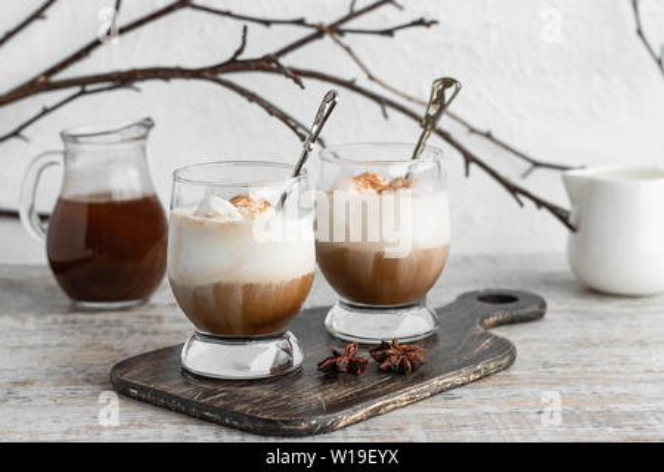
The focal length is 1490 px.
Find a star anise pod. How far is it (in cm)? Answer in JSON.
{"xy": [399, 356], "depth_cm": 75.4}
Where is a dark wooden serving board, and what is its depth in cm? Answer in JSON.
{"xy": [344, 391], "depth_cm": 72.1}
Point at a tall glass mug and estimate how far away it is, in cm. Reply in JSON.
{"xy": [241, 264], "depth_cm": 73.0}
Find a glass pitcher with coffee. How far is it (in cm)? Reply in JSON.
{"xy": [102, 216], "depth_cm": 88.0}
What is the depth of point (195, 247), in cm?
73.5
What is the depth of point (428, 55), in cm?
104.2
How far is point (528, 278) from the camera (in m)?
0.986
